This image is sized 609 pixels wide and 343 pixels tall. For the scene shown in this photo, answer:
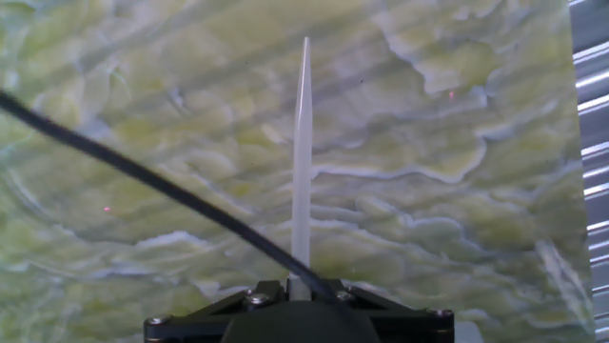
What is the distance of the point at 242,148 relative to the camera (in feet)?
1.04

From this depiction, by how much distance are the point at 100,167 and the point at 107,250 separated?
85 mm

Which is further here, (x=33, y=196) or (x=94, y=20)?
(x=33, y=196)

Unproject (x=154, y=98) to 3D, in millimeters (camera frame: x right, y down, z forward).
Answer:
(-106, -48, 298)

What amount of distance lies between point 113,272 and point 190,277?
6.8cm

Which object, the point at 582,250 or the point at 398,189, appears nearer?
the point at 398,189

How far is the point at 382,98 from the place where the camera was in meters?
0.30

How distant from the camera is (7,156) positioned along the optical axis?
32.4 centimetres

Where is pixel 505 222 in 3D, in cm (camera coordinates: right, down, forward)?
(16.2, 4.5, 35.4)

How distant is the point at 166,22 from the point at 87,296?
274 millimetres

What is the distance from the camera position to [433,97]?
0.30 meters

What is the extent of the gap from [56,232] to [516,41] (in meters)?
0.38

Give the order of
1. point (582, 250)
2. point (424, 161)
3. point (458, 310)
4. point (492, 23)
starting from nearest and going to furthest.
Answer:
1. point (492, 23)
2. point (424, 161)
3. point (582, 250)
4. point (458, 310)

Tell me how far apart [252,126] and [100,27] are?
114 mm

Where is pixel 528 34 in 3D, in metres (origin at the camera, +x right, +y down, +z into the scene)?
(0.140, -0.084, 0.274)

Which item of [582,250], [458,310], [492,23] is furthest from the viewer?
[458,310]

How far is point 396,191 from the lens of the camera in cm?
33.9

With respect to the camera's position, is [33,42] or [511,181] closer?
[33,42]

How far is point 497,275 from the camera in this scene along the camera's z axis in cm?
38.6

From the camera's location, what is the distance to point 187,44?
27.8cm

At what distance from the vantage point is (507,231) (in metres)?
0.36

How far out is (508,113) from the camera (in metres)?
0.30

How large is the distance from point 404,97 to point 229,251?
196mm
